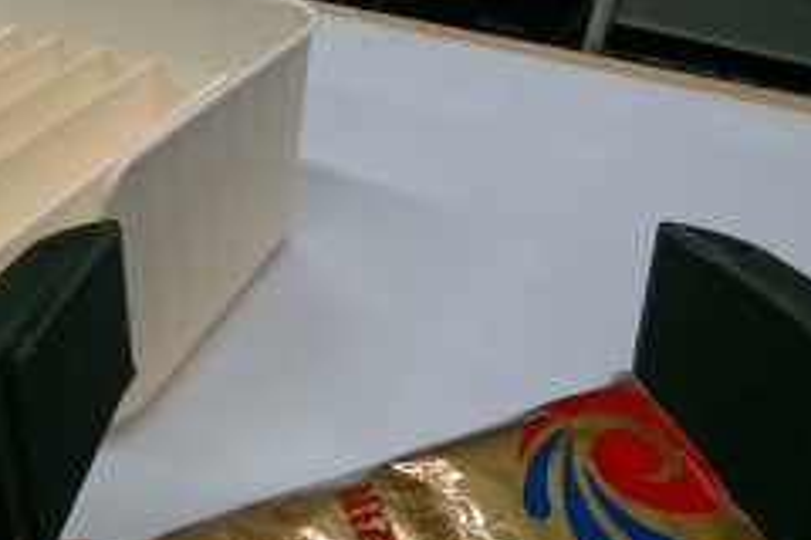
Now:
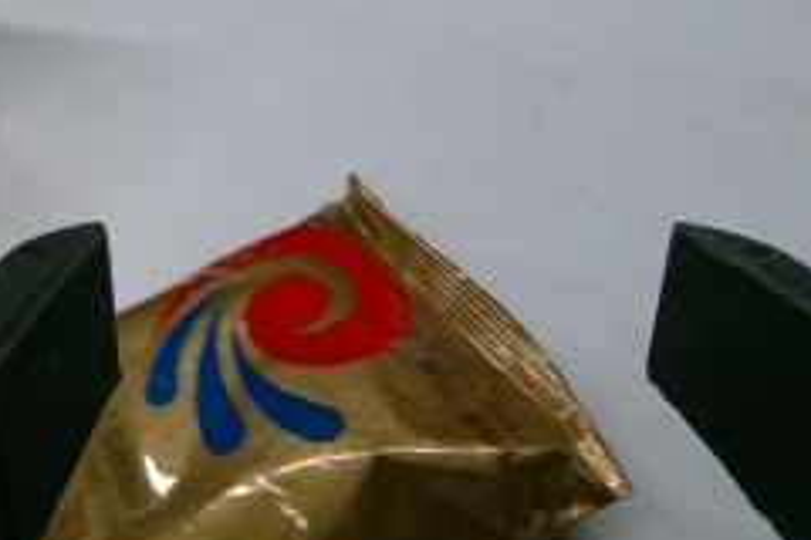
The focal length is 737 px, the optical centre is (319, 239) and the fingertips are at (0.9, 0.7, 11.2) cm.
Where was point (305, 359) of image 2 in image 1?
[657, 503]
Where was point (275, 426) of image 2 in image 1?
out of view
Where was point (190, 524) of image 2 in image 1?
out of view
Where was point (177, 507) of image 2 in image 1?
out of view
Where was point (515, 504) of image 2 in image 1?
out of view
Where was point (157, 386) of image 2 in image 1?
[532, 501]
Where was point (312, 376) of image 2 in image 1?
[667, 518]
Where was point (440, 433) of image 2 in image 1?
out of view
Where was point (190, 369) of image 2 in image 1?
[557, 492]
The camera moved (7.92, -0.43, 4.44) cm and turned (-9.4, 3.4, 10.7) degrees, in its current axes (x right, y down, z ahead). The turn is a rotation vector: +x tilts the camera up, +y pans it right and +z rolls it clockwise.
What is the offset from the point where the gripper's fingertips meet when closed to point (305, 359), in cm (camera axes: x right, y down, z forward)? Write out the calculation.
In image 1: (657, 503)
Lens distortion: small
Corrected for the turn = (657, 503) rotated by (9.4, -3.4, -10.7) degrees = (624, 311)
Parallax in x = 624 - 305 = 319 px
Pixels from centre = 624 - 319 = 305 px
Depth = (focal length * move right - pixels from centre * move ahead) / parallax = (737 * 7.92 - 305 * 4.44) / 319 = (5837.04 - 1354.2) / 319 = 4482.84 / 319 = 14.1 cm
Right of the camera = (x - centre x) * depth / focal length = (305 - 319) * 14.1 / 737 = -0.3 cm
Down from the camera = (y - centre y) * depth / focal length = (359 - 239) * 14.1 / 737 = 2.3 cm
From the fingertips = (right, down, depth) - fingertips = (-0.3, 2.3, 14.1) - (0.9, 0.7, 11.2) = (-1.2, 1.6, 2.9) cm
Between the fingers? no
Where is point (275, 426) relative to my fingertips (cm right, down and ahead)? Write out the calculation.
In image 1: out of view, so can't triangulate
Depth by eye ~ 12.8 cm
Right of the camera = (x - centre x) * depth / focal length = (275 - 319) * 12.8 / 737 = -0.8 cm
Down from the camera = (y - centre y) * depth / focal length = (426 - 239) * 12.8 / 737 = 3.2 cm
From the fingertips = (right, down, depth) - fingertips = (-0.8, 3.2, 12.8) - (0.9, 0.7, 11.2) = (-1.7, 2.5, 1.6) cm
Between the fingers? no
